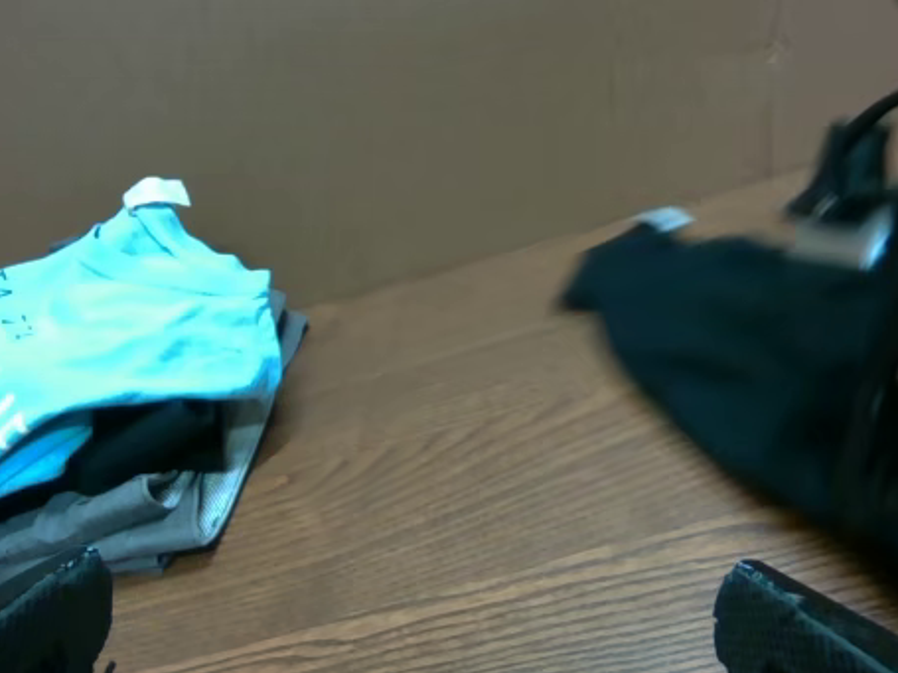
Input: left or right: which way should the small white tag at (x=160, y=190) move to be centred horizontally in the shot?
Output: right
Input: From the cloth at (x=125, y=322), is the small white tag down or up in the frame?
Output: up
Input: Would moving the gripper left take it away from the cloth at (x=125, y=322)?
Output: no
